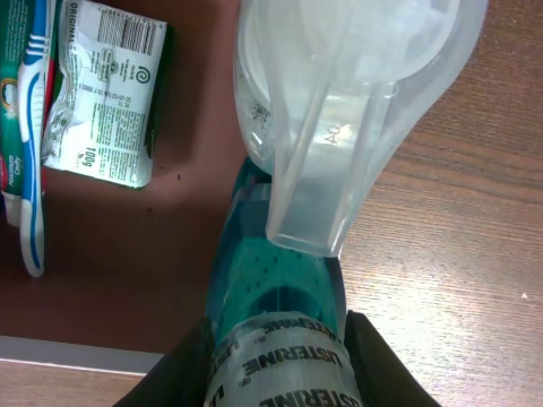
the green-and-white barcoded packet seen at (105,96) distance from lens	0.179 m
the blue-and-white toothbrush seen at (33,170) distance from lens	0.186 m
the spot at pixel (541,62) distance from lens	0.220 m
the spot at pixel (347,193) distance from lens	0.060 m
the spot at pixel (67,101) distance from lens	0.180 m
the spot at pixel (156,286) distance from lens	0.235 m
